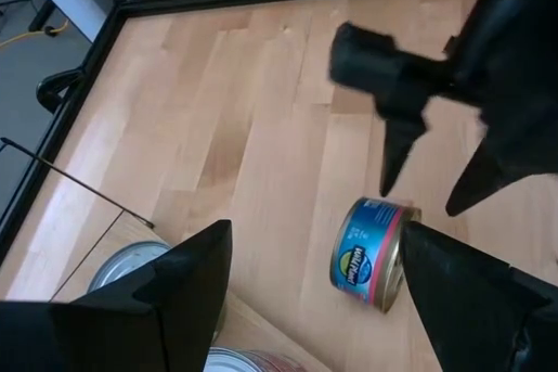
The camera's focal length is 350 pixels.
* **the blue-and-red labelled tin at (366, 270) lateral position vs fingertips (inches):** right 1.9
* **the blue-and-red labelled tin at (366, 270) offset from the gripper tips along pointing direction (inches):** 4.3
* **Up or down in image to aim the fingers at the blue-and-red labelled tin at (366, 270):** down
